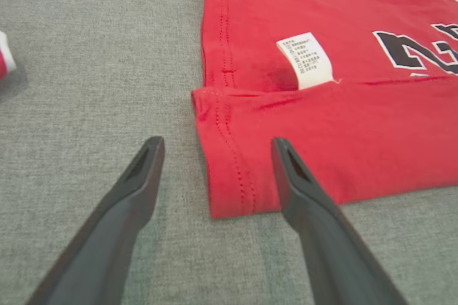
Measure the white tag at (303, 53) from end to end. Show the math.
Real size ≈ 3.1 cm
Edge pixels: (295, 36), (319, 84)
Size in pixels = √((319 − 295)² + (84 − 36)²) = 54 px
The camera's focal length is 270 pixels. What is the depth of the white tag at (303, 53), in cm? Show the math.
Depth = focal length × real size / size in pixels = 270 × 3.1 / 54 = 15.5 cm
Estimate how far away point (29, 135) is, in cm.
12.8
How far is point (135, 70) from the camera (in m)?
0.160
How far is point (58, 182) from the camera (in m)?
0.118
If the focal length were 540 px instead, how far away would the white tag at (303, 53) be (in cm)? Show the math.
Depth = focal length × real size / size in pixels = 540 × 3.1 / 54 = 31.0 cm
